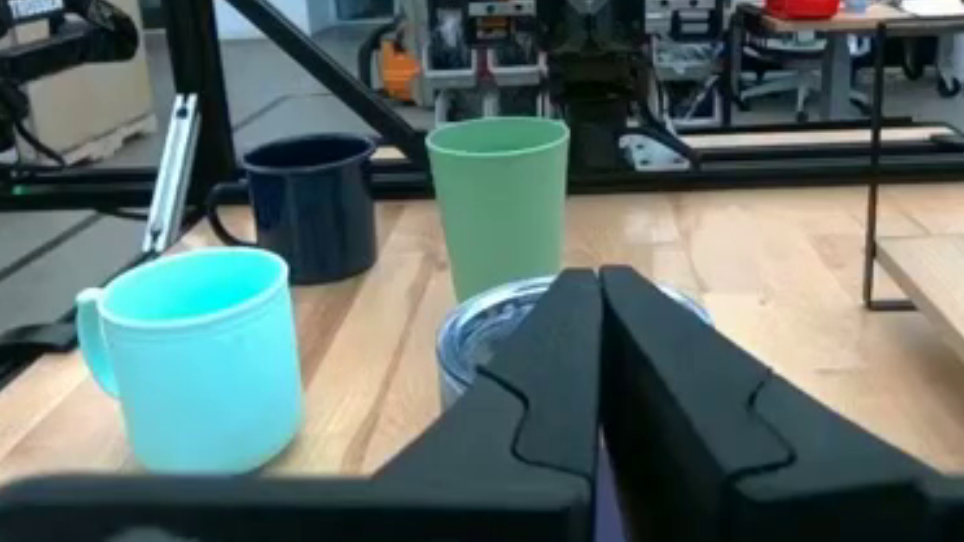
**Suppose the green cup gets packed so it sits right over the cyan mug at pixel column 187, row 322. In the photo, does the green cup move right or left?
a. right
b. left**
b.

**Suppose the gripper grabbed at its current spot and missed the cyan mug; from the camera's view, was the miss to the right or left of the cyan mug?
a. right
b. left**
a.

